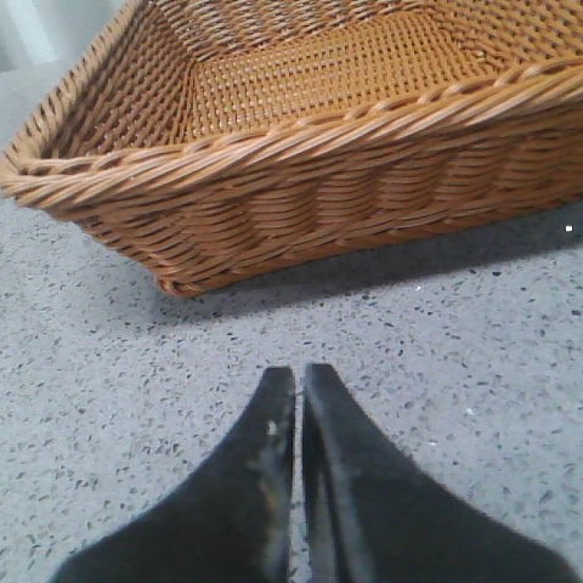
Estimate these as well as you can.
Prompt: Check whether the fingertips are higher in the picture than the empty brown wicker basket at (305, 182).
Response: no

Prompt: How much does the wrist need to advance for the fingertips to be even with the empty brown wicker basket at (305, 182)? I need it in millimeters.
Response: 84

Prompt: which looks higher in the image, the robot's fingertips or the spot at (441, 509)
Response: the robot's fingertips

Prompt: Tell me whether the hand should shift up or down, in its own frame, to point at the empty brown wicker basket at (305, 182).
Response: up

